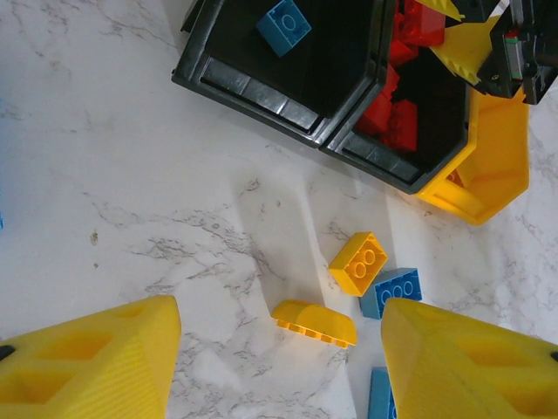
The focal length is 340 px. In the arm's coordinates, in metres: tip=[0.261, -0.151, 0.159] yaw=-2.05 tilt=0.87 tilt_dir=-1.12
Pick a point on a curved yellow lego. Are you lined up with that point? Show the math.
Curved yellow lego: at (314, 323)
Spot straight below the gripper: (147, 280)
Offset right in the picture: about 0.110 m
Offset up in the picture: about -0.031 m
Picture right, in the arm's axes = (cos(yaw), sin(yaw)) = (cos(-2.05), sin(-2.05)) = (-0.461, -0.887)
Picture up, in the arm's axes = (-sin(yaw), cos(yaw)) = (0.887, -0.461)
Move = offset right * picture right + offset up * picture up = 0.110 * (-0.461, -0.887) + (-0.031) * (0.887, -0.461) = (-0.078, -0.083) m
Goal = tip + move = (0.261, -0.151) + (-0.078, -0.083) = (0.183, -0.234) m
Length of the move = sqrt((-0.078)^2 + (-0.083)^2) = 0.114 m
Lined up (within 0.02 m)? 0.114 >= 0.02, so no
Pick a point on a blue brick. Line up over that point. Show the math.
Blue brick: at (397, 288)
Spot straight below the gripper: (147, 280)
Offset right in the picture: about 0.217 m
Offset up in the picture: about -0.011 m
Picture right, in the arm's axes = (cos(yaw), sin(yaw)) = (cos(-2.05), sin(-2.05)) = (-0.461, -0.887)
Picture up, in the arm's axes = (-sin(yaw), cos(yaw)) = (0.887, -0.461)
Move = offset right * picture right + offset up * picture up = 0.217 * (-0.461, -0.887) + (-0.011) * (0.887, -0.461) = (-0.110, -0.187) m
Goal = tip + move = (0.261, -0.151) + (-0.110, -0.187) = (0.151, -0.338) m
Length of the move = sqrt((-0.110)^2 + (-0.187)^2) = 0.217 m
Lined up before moving (within 0.02 m)? 0.217 >= 0.02, so no
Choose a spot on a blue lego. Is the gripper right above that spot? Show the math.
Blue lego: at (283, 26)
Spot straight below the gripper: (147, 280)
Offset right in the picture: about 0.084 m
Offset up in the picture: about 0.196 m
Picture right, in the arm's axes = (cos(yaw), sin(yaw)) = (cos(-2.05), sin(-2.05)) = (-0.461, -0.887)
Picture up, in the arm's axes = (-sin(yaw), cos(yaw)) = (0.887, -0.461)
Move = offset right * picture right + offset up * picture up = 0.084 * (-0.461, -0.887) + 0.196 * (0.887, -0.461) = (0.135, -0.165) m
Goal = tip + move = (0.261, -0.151) + (0.135, -0.165) = (0.396, -0.316) m
Length of the move = sqrt(0.135^2 + (-0.165)^2) = 0.213 m
Lined up (within 0.02 m)? 0.213 >= 0.02, so no
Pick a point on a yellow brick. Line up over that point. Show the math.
Yellow brick: at (357, 262)
Spot straight below the gripper: (147, 280)
Offset right in the picture: about 0.165 m
Offset up in the picture: about 0.012 m
Picture right, in the arm's axes = (cos(yaw), sin(yaw)) = (cos(-2.05), sin(-2.05)) = (-0.461, -0.887)
Picture up, in the arm's axes = (-sin(yaw), cos(yaw)) = (0.887, -0.461)
Move = offset right * picture right + offset up * picture up = 0.165 * (-0.461, -0.887) + 0.012 * (0.887, -0.461) = (-0.065, -0.152) m
Goal = tip + move = (0.261, -0.151) + (-0.065, -0.152) = (0.196, -0.303) m
Length of the move = sqrt((-0.065)^2 + (-0.152)^2) = 0.165 m
Lined up before moving (within 0.02 m)? 0.165 >= 0.02, so no
